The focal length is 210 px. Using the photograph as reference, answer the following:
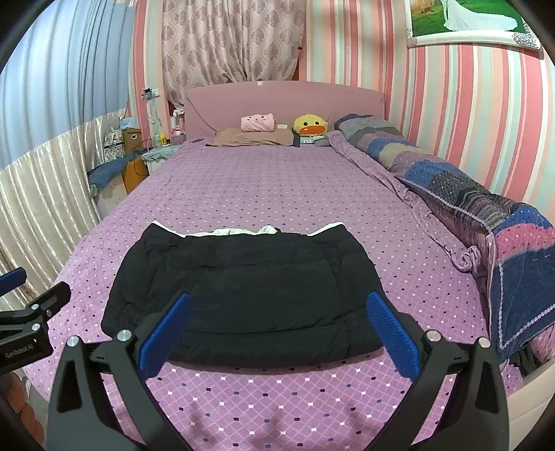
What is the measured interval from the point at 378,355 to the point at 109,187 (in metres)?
2.156

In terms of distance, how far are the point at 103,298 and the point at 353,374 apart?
630 millimetres

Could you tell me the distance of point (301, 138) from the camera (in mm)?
1727

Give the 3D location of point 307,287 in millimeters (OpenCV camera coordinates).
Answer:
(54, 103, 355)

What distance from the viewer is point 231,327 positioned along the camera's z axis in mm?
315

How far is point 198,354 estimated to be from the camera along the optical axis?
28.8 centimetres

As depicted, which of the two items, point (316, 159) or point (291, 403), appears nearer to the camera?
point (291, 403)

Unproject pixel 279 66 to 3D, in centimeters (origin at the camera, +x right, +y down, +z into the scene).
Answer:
(2.9, -156.9, 164.7)

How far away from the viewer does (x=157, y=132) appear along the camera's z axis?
6.277 ft

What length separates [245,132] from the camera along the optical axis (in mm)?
1729

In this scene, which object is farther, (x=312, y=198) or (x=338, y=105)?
(x=338, y=105)

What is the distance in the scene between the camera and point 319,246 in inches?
17.68

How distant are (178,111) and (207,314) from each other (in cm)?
215.0

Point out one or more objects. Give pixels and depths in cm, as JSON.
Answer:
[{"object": "jacket", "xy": [242, 295], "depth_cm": 34.5}]

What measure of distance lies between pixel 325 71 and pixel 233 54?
0.916 m

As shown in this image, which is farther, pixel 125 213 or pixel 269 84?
pixel 269 84

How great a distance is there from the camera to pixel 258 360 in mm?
299

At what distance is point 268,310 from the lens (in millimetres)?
330
